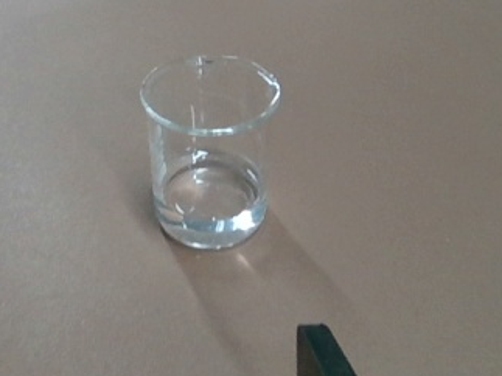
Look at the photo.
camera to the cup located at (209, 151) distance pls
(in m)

0.220

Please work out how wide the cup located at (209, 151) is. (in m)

0.043

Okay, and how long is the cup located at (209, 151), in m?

0.075

